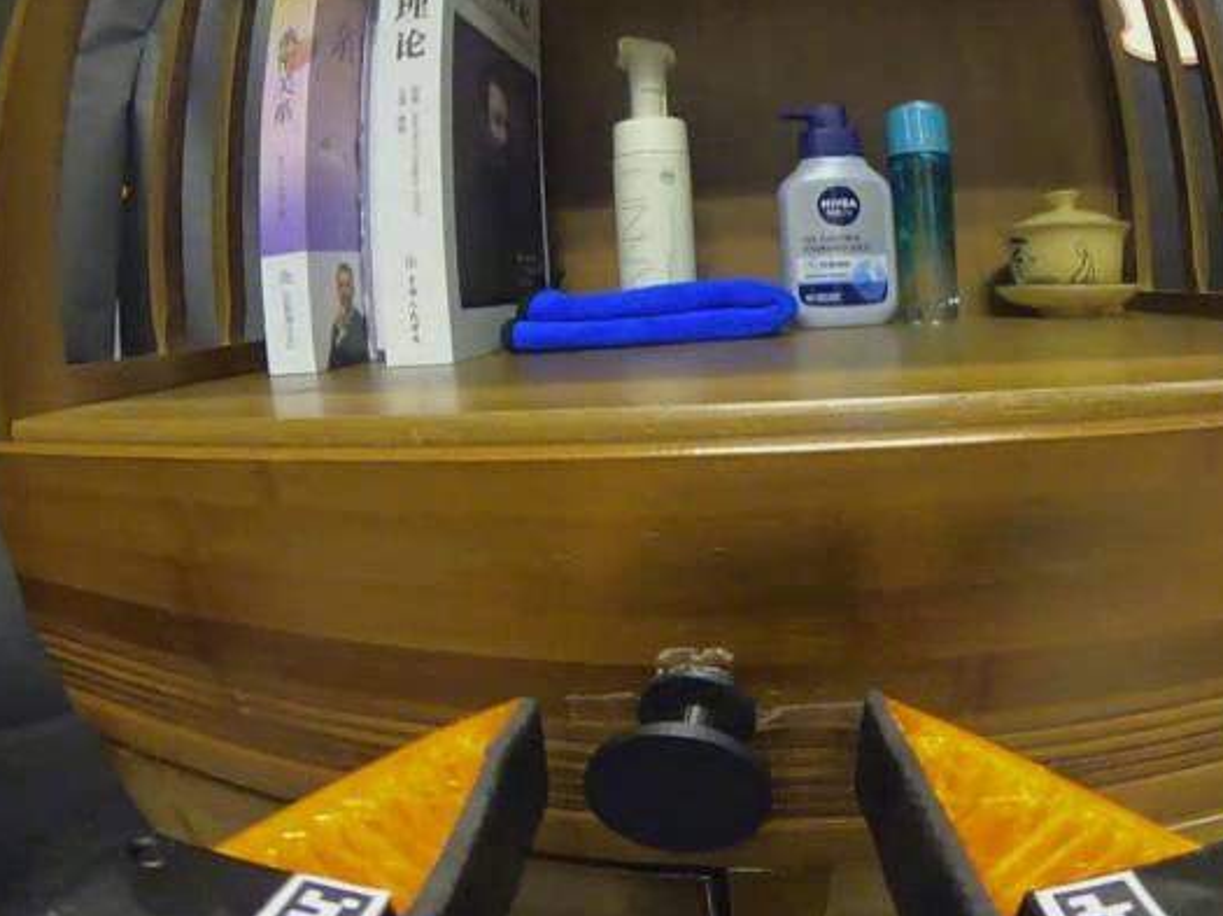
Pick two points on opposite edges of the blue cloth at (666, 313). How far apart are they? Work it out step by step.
Actual size ≈ 13.4 cm
Opposite edges: (507, 324), (796, 305)
Apparent size = √((796 − 507)² + (324 − 305)²) = 290 px
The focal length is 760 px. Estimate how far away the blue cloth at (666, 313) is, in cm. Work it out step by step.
Distance from the camera = focal length × actual size ÷ apparent size = 760 × 13.4 ÷ 290 = 35.1 cm
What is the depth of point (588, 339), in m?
0.342
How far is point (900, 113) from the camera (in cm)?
38.3
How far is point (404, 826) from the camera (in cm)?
9.1
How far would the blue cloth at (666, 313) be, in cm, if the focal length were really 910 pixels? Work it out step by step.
Distance from the camera = focal length × actual size ÷ apparent size = 910 × 13.4 ÷ 290 = 42.0 cm
